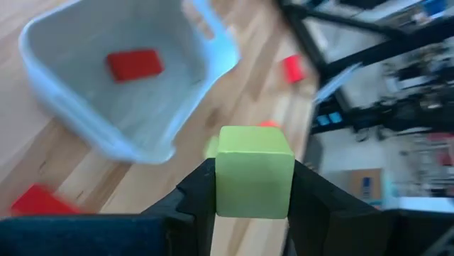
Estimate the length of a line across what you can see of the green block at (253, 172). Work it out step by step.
Physical size ≈ 2.9 cm
Edge pixels: (216, 172), (293, 172)
Apparent size = 293 - 216 = 77 px
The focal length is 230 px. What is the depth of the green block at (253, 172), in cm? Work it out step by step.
Distance from the camera = focal length × physical size / apparent size = 230 × 2.9 / 77 = 8.7 cm
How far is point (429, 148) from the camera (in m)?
3.863
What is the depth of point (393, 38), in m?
0.553
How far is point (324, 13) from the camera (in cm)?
56.8
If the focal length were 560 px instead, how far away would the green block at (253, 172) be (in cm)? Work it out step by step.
Distance from the camera = focal length × physical size / apparent size = 560 × 2.9 / 77 = 21.1 cm
